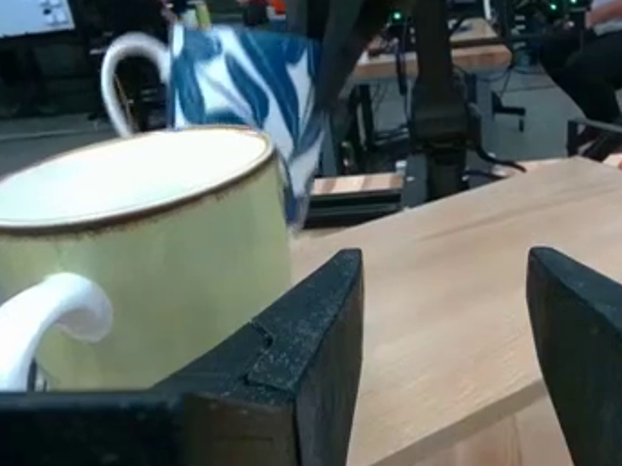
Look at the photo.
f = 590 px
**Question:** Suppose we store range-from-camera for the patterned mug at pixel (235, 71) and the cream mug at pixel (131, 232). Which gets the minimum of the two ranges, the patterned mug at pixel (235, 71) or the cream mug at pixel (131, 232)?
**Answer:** The cream mug

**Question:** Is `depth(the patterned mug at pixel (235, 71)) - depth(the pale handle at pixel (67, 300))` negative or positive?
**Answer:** Positive

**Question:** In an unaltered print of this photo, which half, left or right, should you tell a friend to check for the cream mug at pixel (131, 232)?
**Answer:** Left

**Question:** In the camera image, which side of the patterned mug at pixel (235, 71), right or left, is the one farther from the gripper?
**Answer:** Left

